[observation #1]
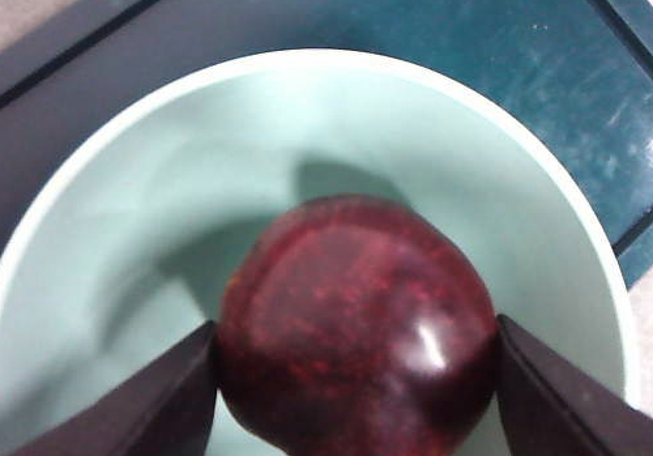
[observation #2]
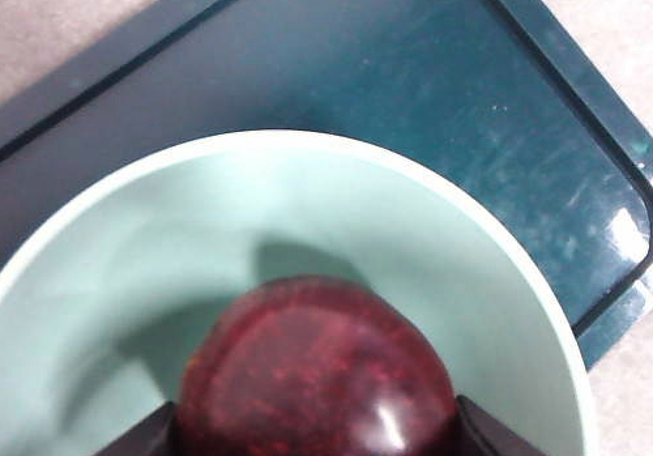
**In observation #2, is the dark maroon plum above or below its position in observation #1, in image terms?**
below

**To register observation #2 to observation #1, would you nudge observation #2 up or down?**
up

